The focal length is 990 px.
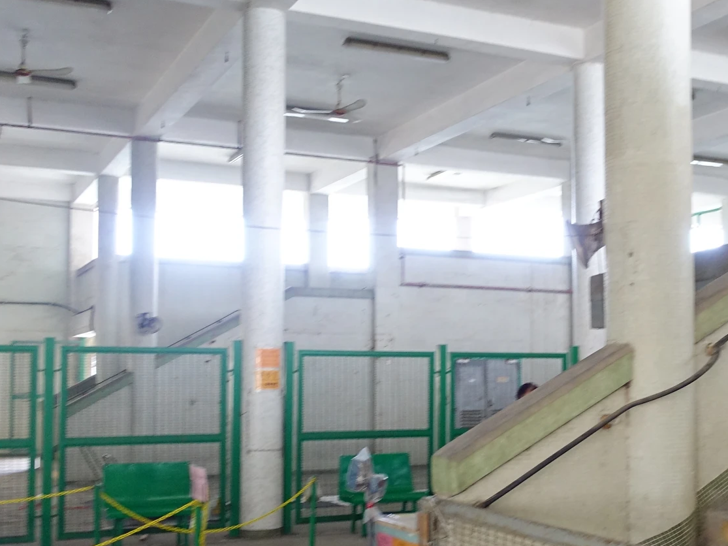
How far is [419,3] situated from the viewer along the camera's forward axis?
12.9 m

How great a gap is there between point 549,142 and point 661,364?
16.2 m

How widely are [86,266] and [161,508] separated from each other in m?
15.2

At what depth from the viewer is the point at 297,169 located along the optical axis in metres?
23.5

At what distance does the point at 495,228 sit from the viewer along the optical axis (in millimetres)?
27616

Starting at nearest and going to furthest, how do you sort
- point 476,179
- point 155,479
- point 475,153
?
1. point 155,479
2. point 475,153
3. point 476,179

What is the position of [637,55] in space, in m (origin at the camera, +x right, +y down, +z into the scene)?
(1.55, -1.23, 5.53)

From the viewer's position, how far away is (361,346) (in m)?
19.0

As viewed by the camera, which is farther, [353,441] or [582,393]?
[353,441]

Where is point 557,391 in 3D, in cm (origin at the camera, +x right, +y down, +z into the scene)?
(103, 63, 521)

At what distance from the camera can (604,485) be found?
205 inches

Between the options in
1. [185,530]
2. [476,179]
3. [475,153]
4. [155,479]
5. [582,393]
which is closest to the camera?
[582,393]

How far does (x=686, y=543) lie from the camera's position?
5098 mm

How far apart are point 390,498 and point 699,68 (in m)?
8.29

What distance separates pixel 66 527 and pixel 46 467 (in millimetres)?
935

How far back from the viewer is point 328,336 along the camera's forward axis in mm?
18767

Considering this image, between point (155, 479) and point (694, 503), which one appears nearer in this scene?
point (694, 503)

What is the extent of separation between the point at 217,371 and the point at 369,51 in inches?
229

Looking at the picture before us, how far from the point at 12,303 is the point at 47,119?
25.6 feet

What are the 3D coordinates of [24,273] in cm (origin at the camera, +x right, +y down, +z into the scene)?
(-790, 4, 2470)

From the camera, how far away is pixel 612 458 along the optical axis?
17.2 ft

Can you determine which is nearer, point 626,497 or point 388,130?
point 626,497

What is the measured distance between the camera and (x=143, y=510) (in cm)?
1002
